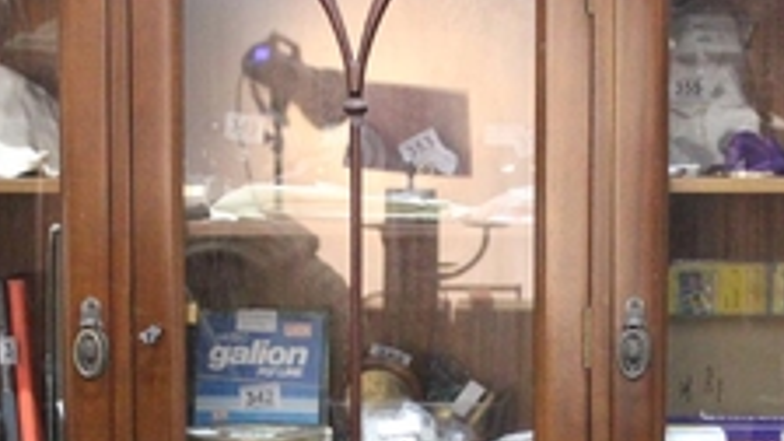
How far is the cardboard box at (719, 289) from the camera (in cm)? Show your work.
Edges: (668, 289), (769, 289)
Actual size ≈ 10.7 cm
Apparent size = 769 - 668 = 101 px
Focal length ≈ 1630 px
Distance = focal length × actual size / apparent size = 1630 × 10.7 / 101 = 172.7 cm
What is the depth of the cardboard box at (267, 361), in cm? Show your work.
Edges: (190, 368), (328, 368)
Actual size ≈ 15.0 cm
Apparent size = 328 - 190 = 138 px
Distance = focal length × actual size / apparent size = 1630 × 15.0 / 138 = 177.2 cm
